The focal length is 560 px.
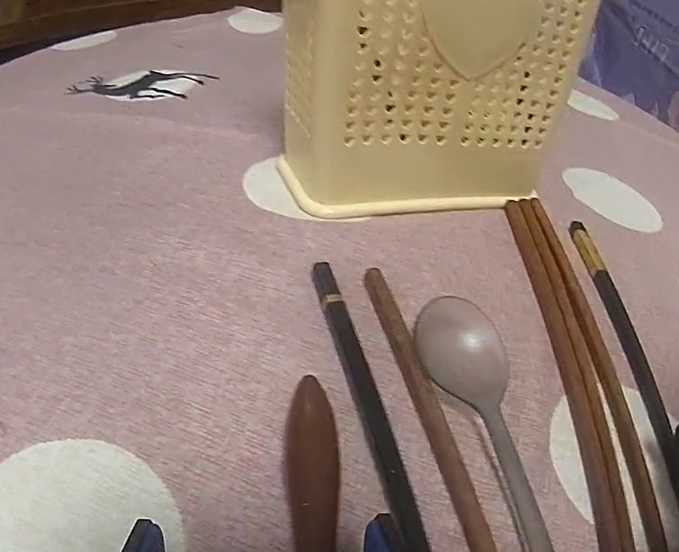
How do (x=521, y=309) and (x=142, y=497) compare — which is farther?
(x=521, y=309)

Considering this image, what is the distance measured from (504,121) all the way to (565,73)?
0.134 feet

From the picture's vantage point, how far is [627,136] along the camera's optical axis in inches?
16.63

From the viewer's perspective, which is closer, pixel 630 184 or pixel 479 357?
pixel 479 357

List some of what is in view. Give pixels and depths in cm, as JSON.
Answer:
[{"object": "cream perforated utensil holder", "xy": [445, 46], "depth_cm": 21.0}, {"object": "brown chopstick", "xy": [431, 416], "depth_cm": 16.4}, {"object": "black chopstick", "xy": [372, 407], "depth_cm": 16.5}, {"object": "wooden-handled metal spoon", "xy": [314, 506], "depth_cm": 13.7}, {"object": "grey plastic spoon", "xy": [463, 344], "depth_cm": 17.7}]

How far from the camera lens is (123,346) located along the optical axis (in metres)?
0.178

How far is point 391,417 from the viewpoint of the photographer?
0.552 ft

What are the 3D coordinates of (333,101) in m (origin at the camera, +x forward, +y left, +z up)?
(0.216, 0.001, 0.071)

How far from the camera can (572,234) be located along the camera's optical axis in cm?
26.9

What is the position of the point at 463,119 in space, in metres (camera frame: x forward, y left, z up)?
(0.239, -0.056, 0.071)

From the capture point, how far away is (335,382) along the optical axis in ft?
0.578

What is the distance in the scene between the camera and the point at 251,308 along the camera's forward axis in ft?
0.649

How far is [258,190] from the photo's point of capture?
26.3 centimetres

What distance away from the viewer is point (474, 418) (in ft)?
0.565

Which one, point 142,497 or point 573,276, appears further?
point 573,276

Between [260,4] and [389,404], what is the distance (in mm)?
707

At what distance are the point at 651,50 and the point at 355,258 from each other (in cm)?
90.7

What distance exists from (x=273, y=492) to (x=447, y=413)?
6.3 centimetres
